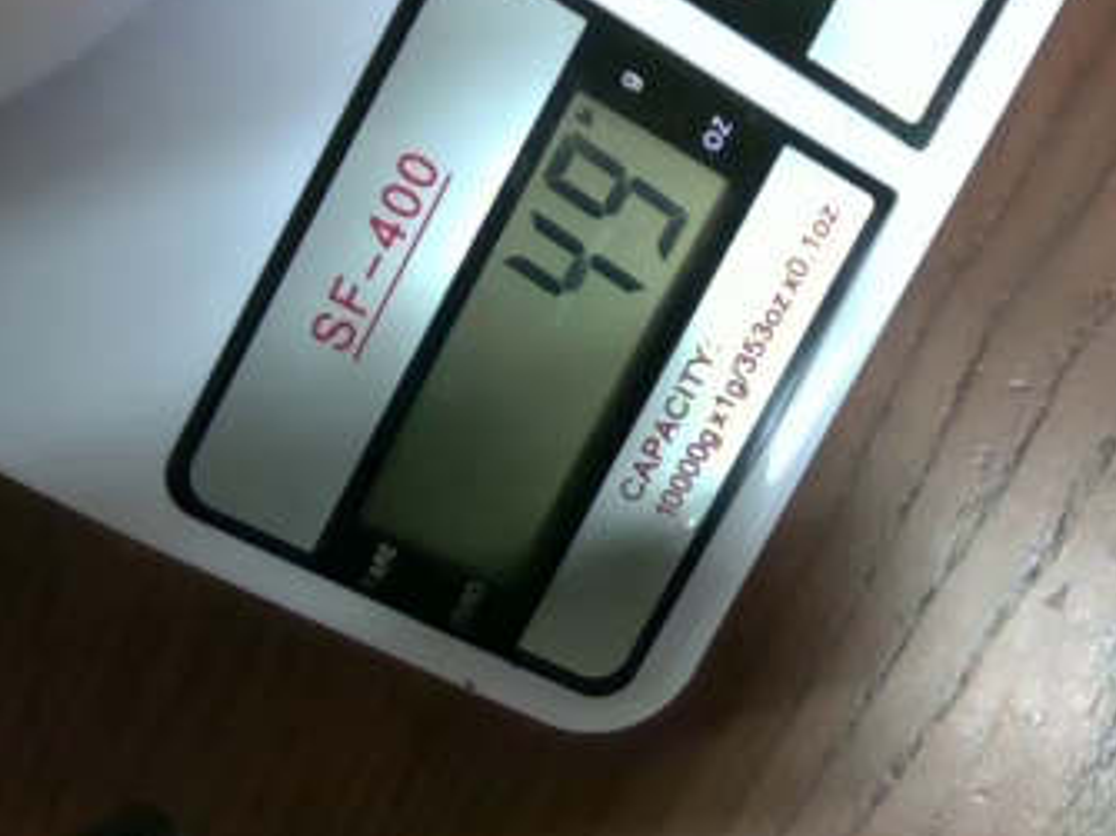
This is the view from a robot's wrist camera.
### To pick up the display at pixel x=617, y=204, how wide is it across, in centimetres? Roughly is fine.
The display at pixel x=617, y=204 is approximately 2 centimetres in width.

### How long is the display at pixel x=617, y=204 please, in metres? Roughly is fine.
Taking its longest dimension, the display at pixel x=617, y=204 measures about 0.05 metres.

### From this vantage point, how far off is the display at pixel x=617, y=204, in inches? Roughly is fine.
Measured from the camera, the display at pixel x=617, y=204 is 5 inches away.

